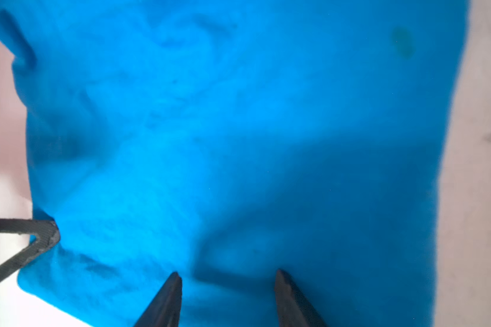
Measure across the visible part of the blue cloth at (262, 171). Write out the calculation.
True size ≈ 25.3 cm
Edge pixels: (28, 171), (439, 171)
Size in the image = 439 − 28 = 411 px
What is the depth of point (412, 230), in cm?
7.7
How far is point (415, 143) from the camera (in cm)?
7.5
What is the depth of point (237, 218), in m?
0.099
